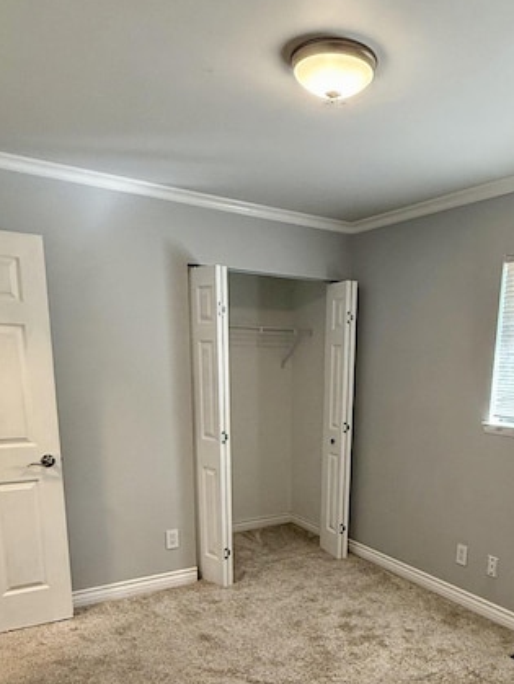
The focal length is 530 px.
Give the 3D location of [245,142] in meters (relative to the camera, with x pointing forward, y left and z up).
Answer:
(2.87, 0.02, 0.87)

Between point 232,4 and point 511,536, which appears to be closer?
point 232,4

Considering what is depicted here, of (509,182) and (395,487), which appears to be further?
(395,487)

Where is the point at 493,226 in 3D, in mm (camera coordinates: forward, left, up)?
(3197, -1394, 635)

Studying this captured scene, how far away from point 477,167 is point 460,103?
31.1 inches

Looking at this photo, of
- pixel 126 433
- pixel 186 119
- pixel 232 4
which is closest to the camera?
pixel 232 4

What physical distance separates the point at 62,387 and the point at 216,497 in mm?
1131

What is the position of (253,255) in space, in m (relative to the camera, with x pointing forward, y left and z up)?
(3.99, -0.01, 0.53)

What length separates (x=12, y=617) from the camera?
116 inches

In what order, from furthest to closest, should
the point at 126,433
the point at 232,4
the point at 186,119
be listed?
the point at 126,433
the point at 186,119
the point at 232,4

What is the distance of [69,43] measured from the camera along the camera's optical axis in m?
2.15

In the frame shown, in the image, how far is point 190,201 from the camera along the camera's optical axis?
3.79 metres

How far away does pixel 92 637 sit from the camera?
2.82m

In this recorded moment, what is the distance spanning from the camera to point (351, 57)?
6.40 ft

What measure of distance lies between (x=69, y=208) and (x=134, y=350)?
0.83m

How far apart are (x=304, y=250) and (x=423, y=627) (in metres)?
2.77

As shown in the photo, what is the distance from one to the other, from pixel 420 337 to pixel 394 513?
1.28 m

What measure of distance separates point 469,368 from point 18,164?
8.96 feet

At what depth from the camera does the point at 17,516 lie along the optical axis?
9.95 feet

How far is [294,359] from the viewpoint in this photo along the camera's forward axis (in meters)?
5.00

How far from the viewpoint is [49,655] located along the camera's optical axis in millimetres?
2639

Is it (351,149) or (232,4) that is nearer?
(232,4)

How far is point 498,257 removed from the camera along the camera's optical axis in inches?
123
